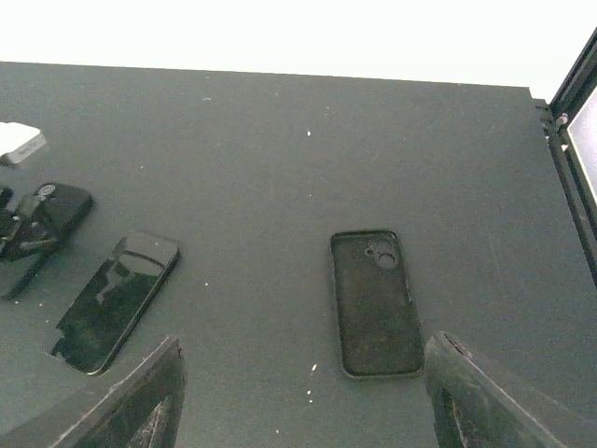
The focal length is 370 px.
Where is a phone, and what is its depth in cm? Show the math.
Location: (100, 319)
Edge pixels: (69, 365), (155, 236)
Apparent span = √((155 - 69)² + (365 - 236)²) = 155 px
Actual span ≈ 14.8 cm
Distance from the camera = focal length · actual span / apparent span = 370 · 14.8 / 155 = 35.3 cm
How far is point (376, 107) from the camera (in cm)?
52.4
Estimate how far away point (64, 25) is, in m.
0.593
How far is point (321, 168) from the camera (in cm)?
46.0
